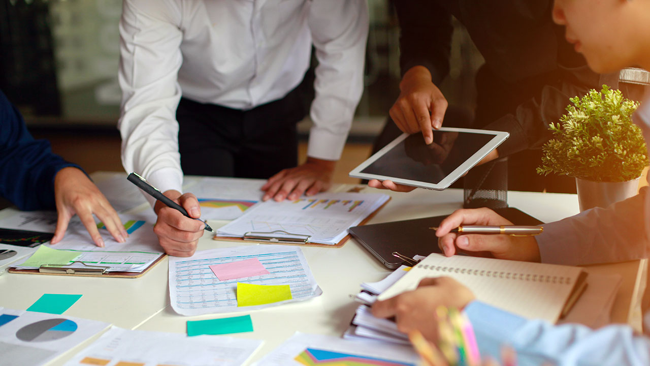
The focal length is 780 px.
- Tell me the distance between the camera and the spiral notebook at (x=504, y=282). Use meters. Digits only.
= 1.00
- Say the depth of the spreadsheet printout at (x=223, y=293). Use meters. Digits only.
= 1.09
- I'd like the real length of the spiral notebook at (x=504, y=282), please. Use meters. Digits only.
= 0.23
- Okay, and how long is the bar chart printout at (x=306, y=217) (meters)? Digits only.
= 0.31
- What does the clipboard at (x=295, y=236) measure lengthwise (meters)? Digits only.
= 0.30
- How long is the dark folder at (x=415, y=236) physically (meters)? Digits only.
= 0.29
